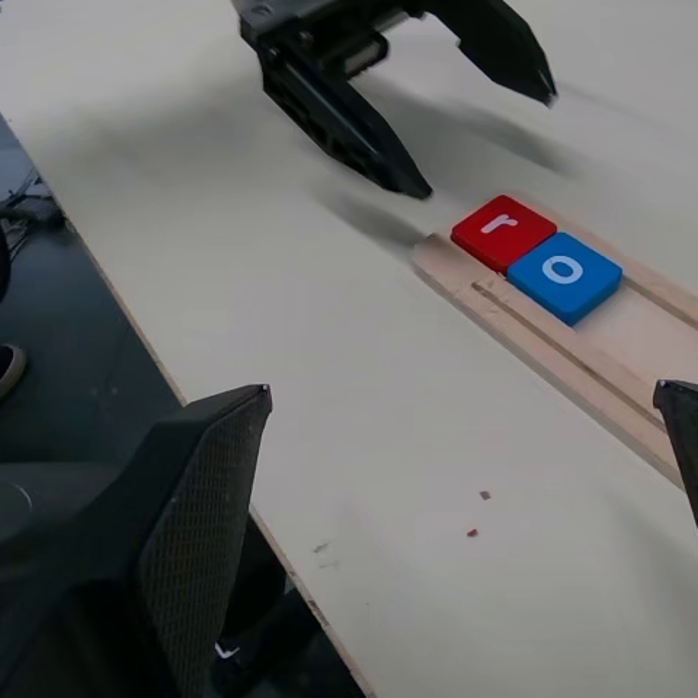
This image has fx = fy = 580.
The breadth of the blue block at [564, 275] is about 0.033 meters.
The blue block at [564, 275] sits 0.213 meters from the camera.
